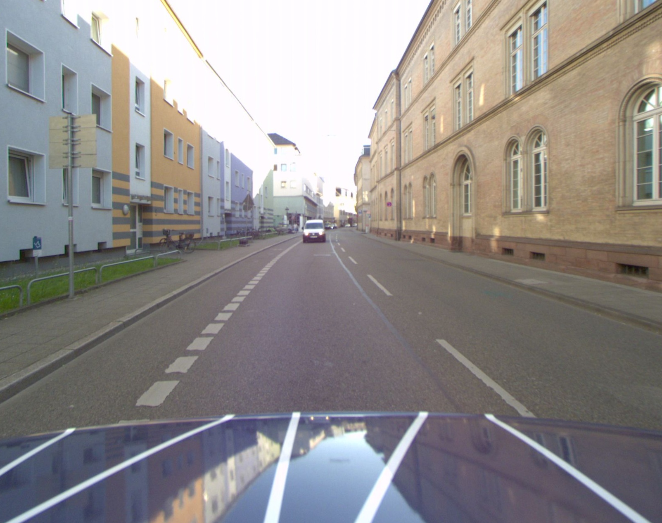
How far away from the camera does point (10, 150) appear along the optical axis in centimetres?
812

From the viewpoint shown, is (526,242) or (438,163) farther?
(438,163)

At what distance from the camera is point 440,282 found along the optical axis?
35.9 feet

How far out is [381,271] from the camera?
41.8 feet

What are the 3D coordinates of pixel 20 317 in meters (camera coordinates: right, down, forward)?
(-5.04, 0.89, 5.74)

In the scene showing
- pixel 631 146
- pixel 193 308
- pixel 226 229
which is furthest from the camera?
pixel 226 229

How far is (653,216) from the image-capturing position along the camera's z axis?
8470mm

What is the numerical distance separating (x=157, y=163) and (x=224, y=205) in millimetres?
11522

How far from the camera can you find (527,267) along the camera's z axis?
13075mm

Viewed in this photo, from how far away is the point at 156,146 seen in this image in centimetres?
1611

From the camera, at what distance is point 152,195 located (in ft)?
52.2

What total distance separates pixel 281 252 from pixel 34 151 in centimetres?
1274

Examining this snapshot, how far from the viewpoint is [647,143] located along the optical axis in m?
9.08

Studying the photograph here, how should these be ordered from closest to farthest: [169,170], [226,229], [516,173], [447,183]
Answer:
[516,173], [169,170], [447,183], [226,229]

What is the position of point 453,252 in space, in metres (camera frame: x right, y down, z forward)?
(6.08, -0.57, 19.78)

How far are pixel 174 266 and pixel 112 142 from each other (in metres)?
5.02

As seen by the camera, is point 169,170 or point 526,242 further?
point 169,170

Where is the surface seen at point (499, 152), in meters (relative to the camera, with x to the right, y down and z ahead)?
(6.38, -4.26, 14.81)

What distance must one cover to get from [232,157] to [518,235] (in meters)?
23.3

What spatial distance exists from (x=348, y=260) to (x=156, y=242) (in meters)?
8.75

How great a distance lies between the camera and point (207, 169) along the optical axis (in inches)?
943

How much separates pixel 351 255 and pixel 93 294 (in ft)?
39.9

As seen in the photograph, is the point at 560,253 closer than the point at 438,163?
Yes
